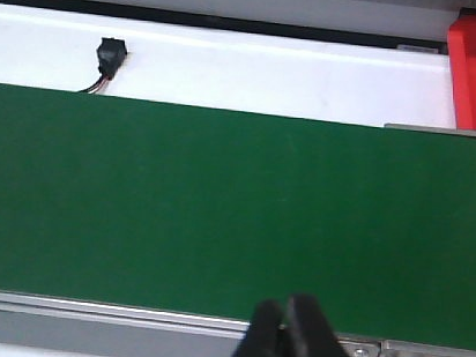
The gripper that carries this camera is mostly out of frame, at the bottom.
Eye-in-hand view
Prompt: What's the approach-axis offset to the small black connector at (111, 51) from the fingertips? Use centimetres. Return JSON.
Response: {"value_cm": 40.8}

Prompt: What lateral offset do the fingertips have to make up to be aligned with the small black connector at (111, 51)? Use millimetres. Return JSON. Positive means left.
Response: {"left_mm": 153}

